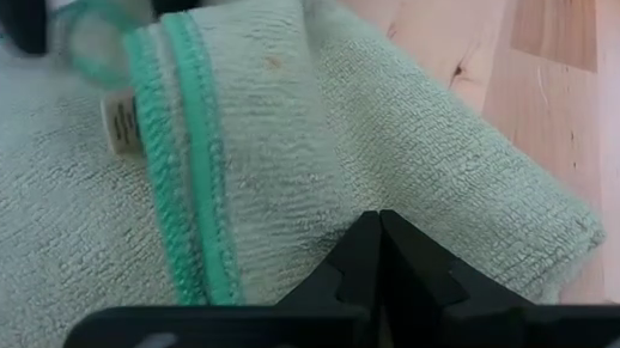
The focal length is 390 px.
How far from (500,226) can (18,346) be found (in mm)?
125

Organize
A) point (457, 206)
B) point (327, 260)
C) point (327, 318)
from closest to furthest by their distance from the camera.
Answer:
point (327, 318) → point (327, 260) → point (457, 206)

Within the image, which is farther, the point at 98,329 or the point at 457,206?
the point at 457,206

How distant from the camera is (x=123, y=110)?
11.7cm

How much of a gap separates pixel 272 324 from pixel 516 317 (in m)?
0.023

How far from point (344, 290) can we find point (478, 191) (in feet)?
0.218

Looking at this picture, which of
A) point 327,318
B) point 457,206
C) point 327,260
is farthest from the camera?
point 457,206

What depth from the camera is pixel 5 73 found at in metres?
0.133

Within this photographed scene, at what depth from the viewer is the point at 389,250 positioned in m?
0.086

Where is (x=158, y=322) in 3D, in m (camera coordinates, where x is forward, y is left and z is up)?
(0.037, 0.014, -0.014)

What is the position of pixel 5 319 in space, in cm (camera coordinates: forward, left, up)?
(9.8, 7.1, -3.4)

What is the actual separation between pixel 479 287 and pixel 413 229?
2.9 cm

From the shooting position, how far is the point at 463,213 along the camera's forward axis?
4.31 inches

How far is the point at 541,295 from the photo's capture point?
9.8cm

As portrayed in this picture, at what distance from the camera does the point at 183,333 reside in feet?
0.121

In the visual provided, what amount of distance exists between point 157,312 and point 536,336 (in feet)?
0.114

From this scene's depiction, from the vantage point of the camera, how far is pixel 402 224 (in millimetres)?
94

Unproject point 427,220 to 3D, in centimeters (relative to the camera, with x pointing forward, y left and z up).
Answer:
(11.0, -3.4, -1.3)

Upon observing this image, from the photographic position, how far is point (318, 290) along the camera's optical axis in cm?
6.4

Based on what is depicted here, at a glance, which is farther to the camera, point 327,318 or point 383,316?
point 383,316

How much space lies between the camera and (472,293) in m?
0.060

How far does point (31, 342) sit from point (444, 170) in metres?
0.114

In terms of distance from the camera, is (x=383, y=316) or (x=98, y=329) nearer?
(x=98, y=329)
